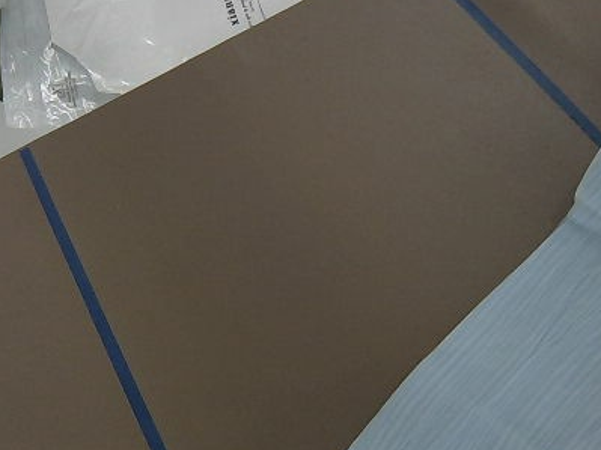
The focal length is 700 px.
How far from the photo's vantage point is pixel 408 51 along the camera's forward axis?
61.5cm

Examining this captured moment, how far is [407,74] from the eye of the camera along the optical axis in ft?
1.983

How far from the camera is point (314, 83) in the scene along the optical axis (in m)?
0.609

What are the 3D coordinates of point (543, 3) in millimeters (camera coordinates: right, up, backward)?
(207, 189, -624)

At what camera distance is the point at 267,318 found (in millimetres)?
516

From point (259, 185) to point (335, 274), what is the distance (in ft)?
0.327

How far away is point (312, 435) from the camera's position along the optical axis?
0.474 m

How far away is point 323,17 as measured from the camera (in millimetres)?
642

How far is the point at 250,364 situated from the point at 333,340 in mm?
62

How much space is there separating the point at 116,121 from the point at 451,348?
34.1 centimetres

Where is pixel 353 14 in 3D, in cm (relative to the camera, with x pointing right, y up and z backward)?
(4.6, 18.8, -63.9)

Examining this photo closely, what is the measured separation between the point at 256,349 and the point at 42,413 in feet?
0.537

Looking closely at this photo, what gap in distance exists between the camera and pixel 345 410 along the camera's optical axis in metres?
0.480

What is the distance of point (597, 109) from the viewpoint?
22.47 inches

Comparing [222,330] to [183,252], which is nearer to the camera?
[222,330]

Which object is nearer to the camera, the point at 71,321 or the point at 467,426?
the point at 467,426

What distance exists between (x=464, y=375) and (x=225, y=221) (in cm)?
21.4

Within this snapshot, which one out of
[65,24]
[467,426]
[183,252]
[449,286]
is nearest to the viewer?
[467,426]

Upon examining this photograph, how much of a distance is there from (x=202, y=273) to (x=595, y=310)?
0.927 ft

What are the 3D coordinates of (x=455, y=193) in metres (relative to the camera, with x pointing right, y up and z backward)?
(0.118, 0.024, -0.549)

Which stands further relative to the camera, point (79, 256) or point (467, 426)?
point (79, 256)

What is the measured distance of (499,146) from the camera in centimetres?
56.4

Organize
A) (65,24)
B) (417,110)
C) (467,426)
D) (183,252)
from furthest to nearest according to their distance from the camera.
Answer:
1. (65,24)
2. (417,110)
3. (183,252)
4. (467,426)
